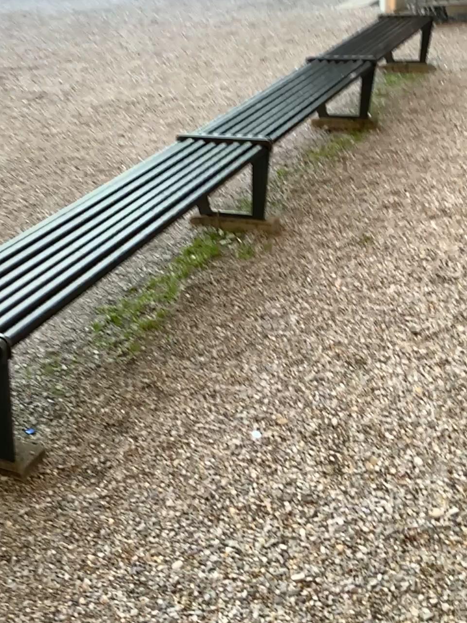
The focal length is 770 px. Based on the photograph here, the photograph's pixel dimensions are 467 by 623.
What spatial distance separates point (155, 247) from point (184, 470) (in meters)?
1.73

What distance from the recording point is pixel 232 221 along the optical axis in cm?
417

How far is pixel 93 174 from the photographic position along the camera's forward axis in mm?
4863

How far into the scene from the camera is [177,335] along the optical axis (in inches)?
124

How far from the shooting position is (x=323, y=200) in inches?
169

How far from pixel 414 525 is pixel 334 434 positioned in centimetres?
45

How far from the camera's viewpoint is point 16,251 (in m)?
2.77

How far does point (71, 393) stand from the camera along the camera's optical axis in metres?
2.86

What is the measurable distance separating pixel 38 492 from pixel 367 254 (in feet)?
6.21

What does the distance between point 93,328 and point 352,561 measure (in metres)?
1.60

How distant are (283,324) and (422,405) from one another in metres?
0.75

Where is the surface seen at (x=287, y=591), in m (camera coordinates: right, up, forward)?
(0.13, -0.69, 1.97)

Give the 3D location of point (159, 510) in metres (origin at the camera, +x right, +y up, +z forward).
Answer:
(-0.21, -0.57, 2.28)

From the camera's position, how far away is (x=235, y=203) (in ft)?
14.6

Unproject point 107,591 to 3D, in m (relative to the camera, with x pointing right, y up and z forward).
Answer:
(-0.32, -0.70, 2.04)

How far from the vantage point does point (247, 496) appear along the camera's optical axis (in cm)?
229

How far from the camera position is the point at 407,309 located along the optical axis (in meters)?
3.13
